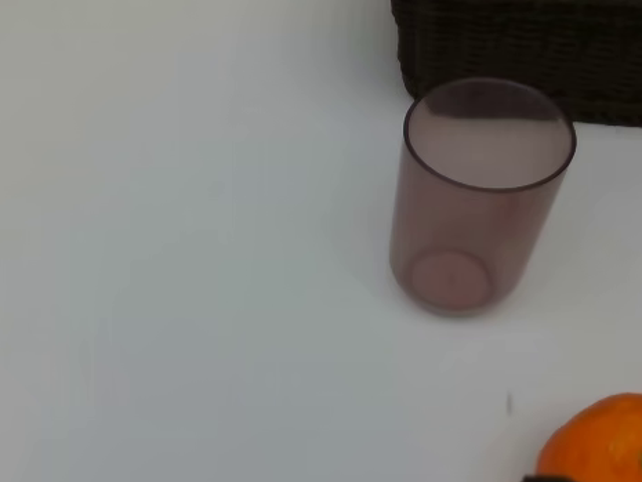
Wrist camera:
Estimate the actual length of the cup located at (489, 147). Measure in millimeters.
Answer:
~102 millimeters
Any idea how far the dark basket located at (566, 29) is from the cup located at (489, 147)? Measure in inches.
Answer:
~2.9 inches
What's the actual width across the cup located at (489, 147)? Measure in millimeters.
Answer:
~60 millimeters
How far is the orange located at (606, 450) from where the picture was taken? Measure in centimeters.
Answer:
~28.8 centimeters
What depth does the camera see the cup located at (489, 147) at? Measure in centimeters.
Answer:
~36.5 centimeters
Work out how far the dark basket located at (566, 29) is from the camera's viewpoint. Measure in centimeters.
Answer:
~38.4 centimeters
